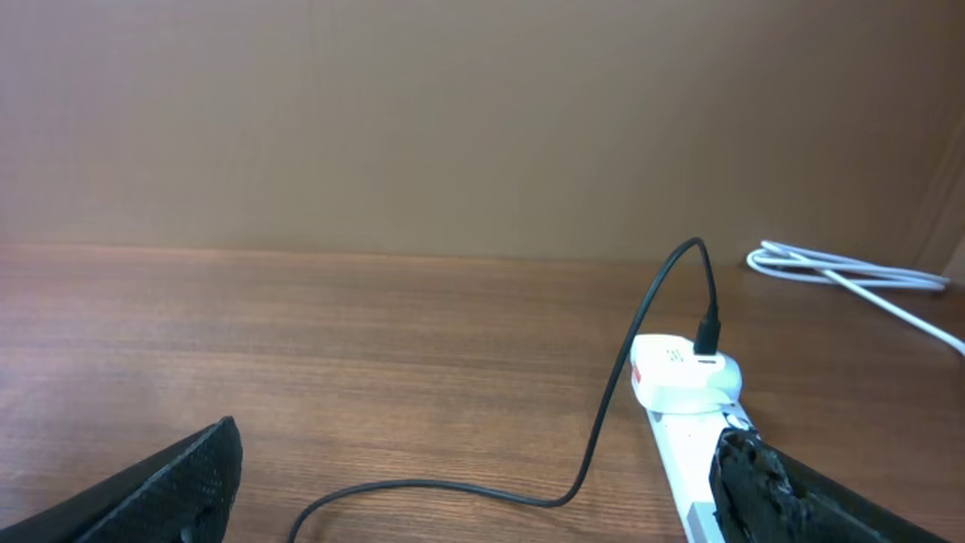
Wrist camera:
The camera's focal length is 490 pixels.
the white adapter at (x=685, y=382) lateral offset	Right 139 mm.
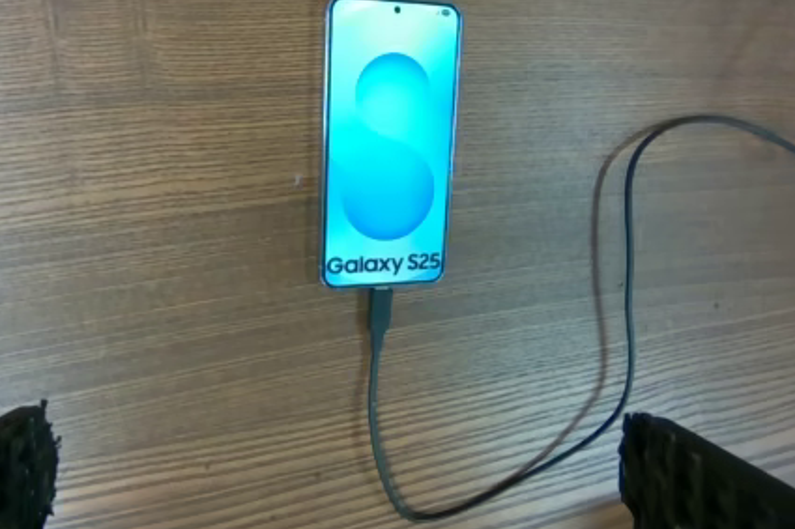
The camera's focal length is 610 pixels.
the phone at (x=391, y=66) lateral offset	Right 21 mm.
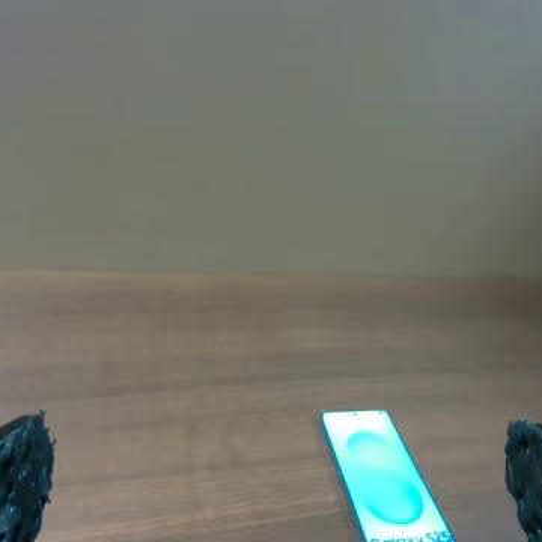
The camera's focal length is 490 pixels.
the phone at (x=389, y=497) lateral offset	Right 80 mm.
